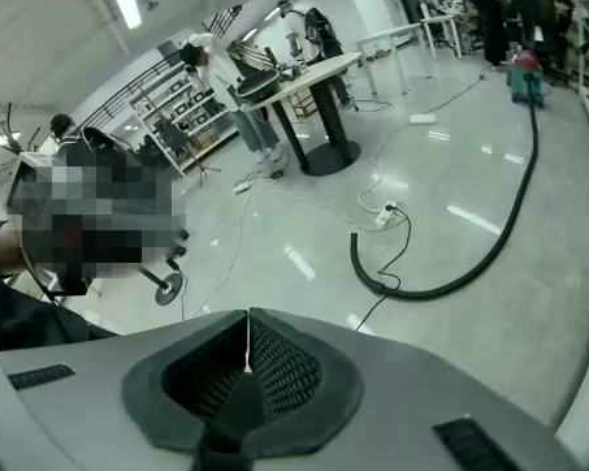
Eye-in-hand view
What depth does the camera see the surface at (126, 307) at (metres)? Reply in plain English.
The picture puts the surface at (126, 307) at a depth of 1.44 m.
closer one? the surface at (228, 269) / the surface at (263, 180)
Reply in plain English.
Between the surface at (263, 180) and the surface at (228, 269), the nearer to the camera turns out to be the surface at (228, 269).
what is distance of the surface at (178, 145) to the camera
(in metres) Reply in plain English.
Seen from the camera, the surface at (178, 145) lies at a depth of 2.19 m.
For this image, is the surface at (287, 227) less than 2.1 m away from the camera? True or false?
True
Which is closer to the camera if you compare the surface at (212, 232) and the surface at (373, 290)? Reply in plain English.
Between the surface at (212, 232) and the surface at (373, 290), the one more in the foreground is the surface at (373, 290).
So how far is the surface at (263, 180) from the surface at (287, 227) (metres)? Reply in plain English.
The distance separating the surface at (263, 180) and the surface at (287, 227) is roughly 0.84 m.
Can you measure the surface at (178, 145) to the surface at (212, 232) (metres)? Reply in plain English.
distance from the surface at (178, 145) to the surface at (212, 232) is roughly 1.49 m
